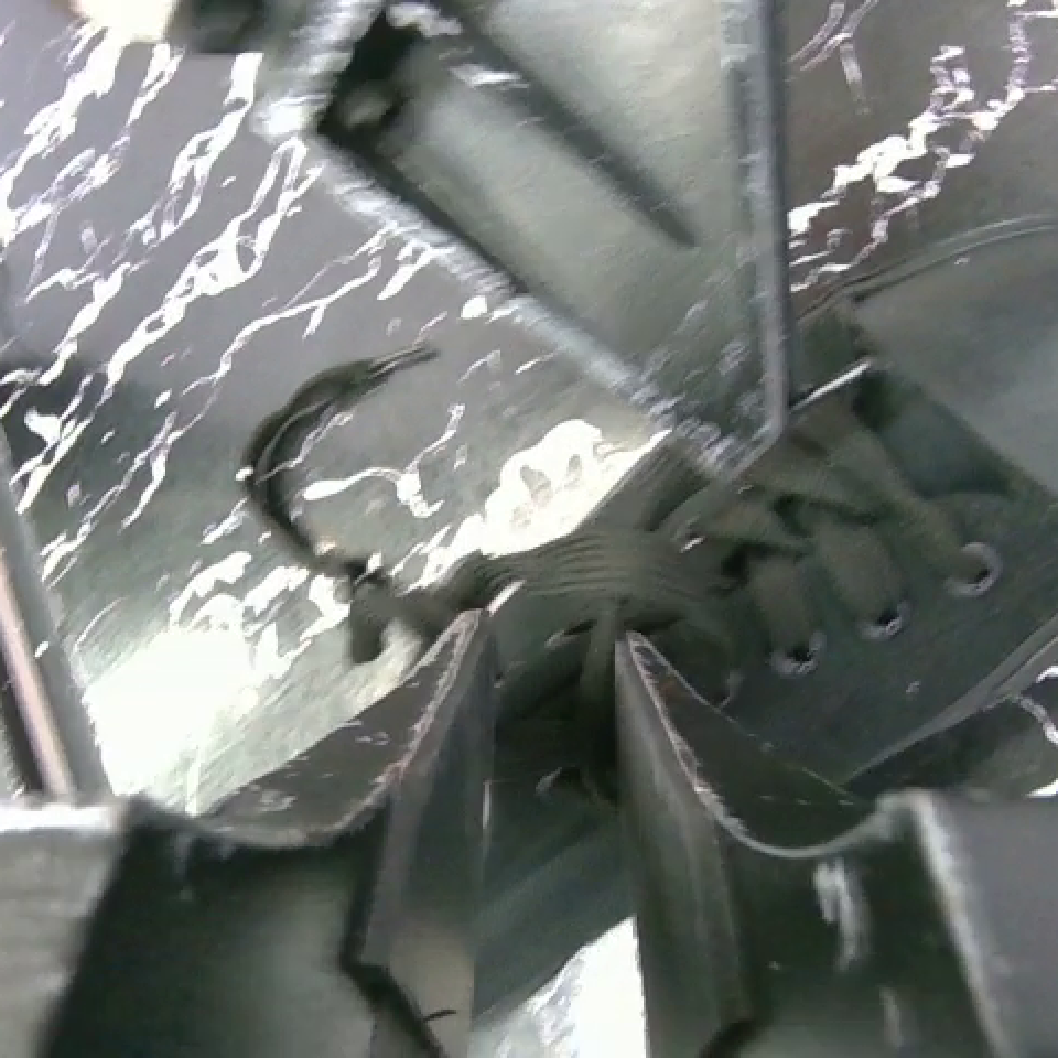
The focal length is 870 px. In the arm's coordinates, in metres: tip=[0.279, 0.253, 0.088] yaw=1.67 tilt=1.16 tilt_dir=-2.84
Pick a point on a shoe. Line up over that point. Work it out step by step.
Shoe: at (1017, 406)
Going straight down, the gripper lands at: (556, 654)
Error right in the picture: about 0.079 m
Error up in the picture: about 0.041 m
Picture right, in the arm's axes = (cos(yaw), sin(yaw)) = (cos(1.67), sin(1.67)) = (-0.099, 0.995)
Picture up, in the arm's axes = (-sin(yaw), cos(yaw)) = (-0.995, -0.099)
Move = error right * picture right + error up * picture up = 0.079 * (-0.099, 0.995) + 0.041 * (-0.995, -0.099) = (-0.049, 0.075) m
Target = tip + move = (0.279, 0.253) + (-0.049, 0.075) = (0.230, 0.328) m
Length of the move = sqrt((-0.049)^2 + 0.075^2) = 0.090 m
Lined up before moving (within 0.02 m)? 0.090 >= 0.02, so no
